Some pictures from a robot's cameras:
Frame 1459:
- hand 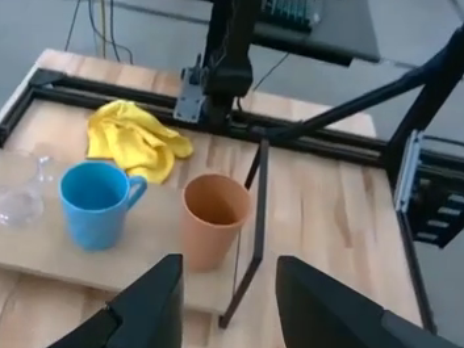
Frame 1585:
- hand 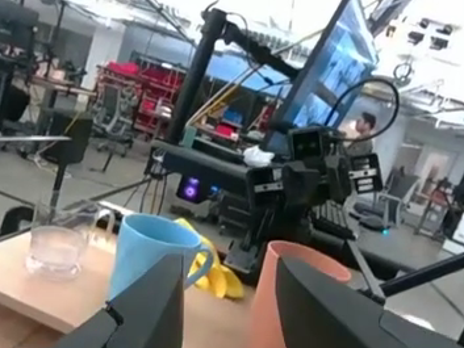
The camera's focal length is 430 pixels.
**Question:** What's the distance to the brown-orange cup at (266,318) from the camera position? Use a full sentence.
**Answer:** Measured from the camera, the brown-orange cup at (266,318) is 44.9 cm away.

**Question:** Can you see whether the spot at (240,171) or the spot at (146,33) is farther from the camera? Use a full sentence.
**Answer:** For the spot at (240,171) versus the spot at (146,33), the deeper object is the spot at (146,33).

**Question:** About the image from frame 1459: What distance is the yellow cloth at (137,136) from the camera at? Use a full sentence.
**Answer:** The z-distance from the camera to the yellow cloth at (137,136) is 76.0 cm.

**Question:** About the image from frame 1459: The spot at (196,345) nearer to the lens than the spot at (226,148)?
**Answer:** Yes.

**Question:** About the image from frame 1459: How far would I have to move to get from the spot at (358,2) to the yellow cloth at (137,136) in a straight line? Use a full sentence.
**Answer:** Measured point to point, the spot at (358,2) and the yellow cloth at (137,136) are 95.2 cm apart.

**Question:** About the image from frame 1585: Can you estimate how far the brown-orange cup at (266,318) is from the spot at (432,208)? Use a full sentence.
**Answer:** Between the spot at (432,208) and the brown-orange cup at (266,318), the distance is 467.3 cm.

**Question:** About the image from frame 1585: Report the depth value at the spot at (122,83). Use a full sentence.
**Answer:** Seen from the camera, the spot at (122,83) lies at a depth of 492.4 cm.

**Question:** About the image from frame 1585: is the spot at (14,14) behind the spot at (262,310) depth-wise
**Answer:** Yes.

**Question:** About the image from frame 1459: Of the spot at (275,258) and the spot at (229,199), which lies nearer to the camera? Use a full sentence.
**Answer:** The nearer to the camera, of the spot at (275,258) and the spot at (229,199), is the spot at (229,199).

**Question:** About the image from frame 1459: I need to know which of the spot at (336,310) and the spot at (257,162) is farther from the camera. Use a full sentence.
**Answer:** From the camera's viewpoint, the farther of the spot at (336,310) and the spot at (257,162) is the spot at (257,162).

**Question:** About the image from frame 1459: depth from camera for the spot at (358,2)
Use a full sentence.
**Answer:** The depth of the spot at (358,2) is 138.0 cm.

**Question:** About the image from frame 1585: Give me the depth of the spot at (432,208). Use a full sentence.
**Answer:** The camera is separated from the spot at (432,208) by 463.9 cm.

